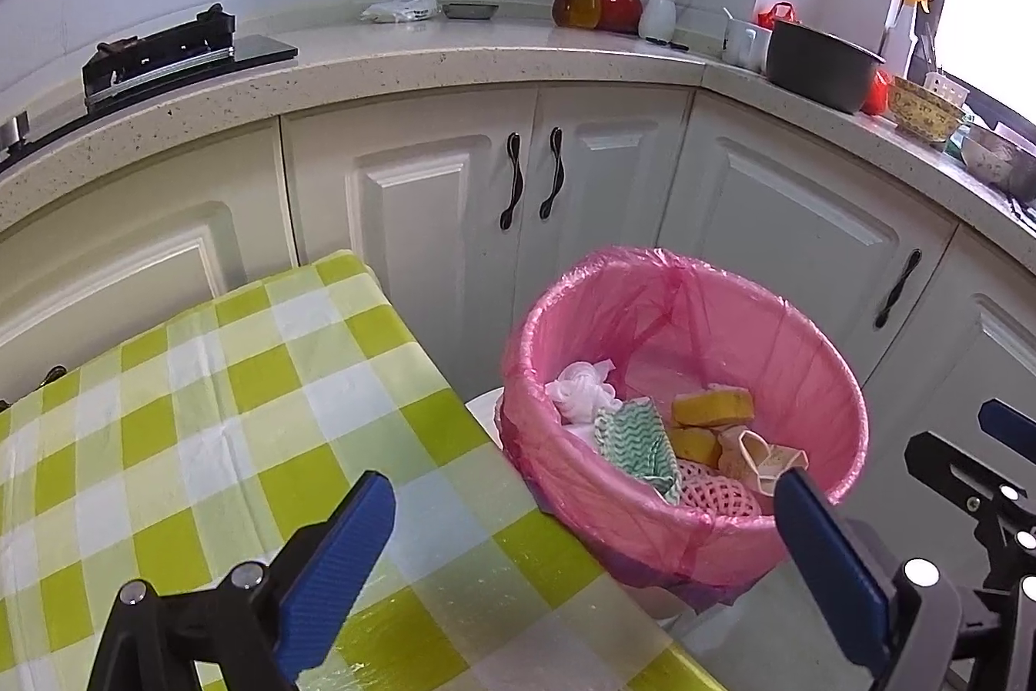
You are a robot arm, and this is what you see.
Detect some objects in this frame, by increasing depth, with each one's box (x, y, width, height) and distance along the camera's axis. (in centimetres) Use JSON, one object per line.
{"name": "white crumpled tissue", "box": [545, 360, 76, 65], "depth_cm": 35.1}
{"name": "green patterned cloth", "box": [594, 397, 87, 108], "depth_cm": 37.0}
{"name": "yellow sponge", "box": [672, 386, 82, 42], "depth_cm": 38.1}
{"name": "yellow sponge", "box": [668, 428, 54, 40], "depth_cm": 39.4}
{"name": "pink trash bin", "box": [497, 247, 370, 363], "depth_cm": 40.5}
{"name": "black cooking pot", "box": [766, 21, 116, 92], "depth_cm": 51.0}
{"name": "yellow patterned bowl", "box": [888, 75, 76, 71], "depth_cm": 56.8}

